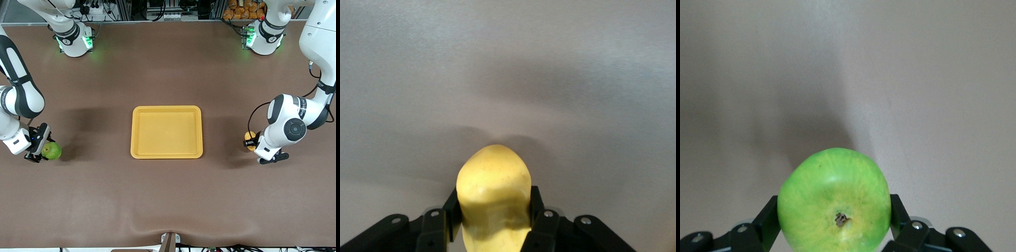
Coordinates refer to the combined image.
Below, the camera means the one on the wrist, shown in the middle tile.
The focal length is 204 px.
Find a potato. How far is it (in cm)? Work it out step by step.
Position in the image: (492, 199)
Opposite edges: (457, 198), (530, 198)
Span in pixels = 530 - 457 = 73 px
Real span ≈ 4.7 cm
Depth = focal length * real span / span in pixels = 204 * 4.7 / 73 = 13.1 cm
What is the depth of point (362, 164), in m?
0.17
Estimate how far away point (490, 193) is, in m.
0.12
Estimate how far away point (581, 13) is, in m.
0.13
